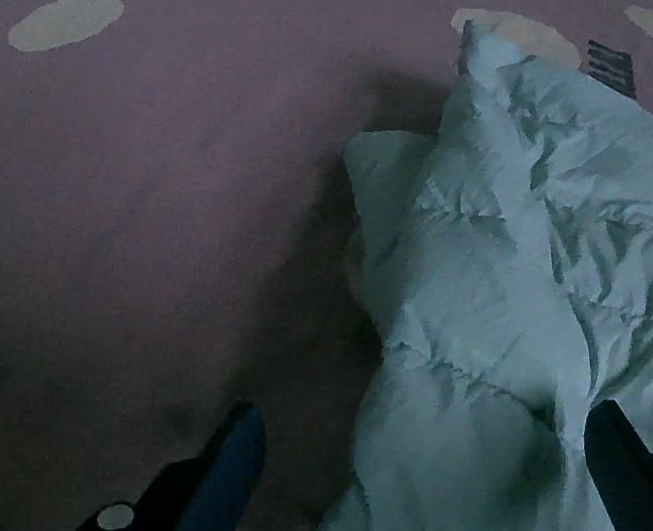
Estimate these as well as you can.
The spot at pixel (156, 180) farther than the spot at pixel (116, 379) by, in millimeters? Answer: 64 millimetres
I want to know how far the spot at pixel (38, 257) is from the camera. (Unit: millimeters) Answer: 214 millimetres
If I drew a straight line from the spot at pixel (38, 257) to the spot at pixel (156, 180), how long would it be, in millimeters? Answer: 69 millimetres
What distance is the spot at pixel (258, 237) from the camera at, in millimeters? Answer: 228 millimetres
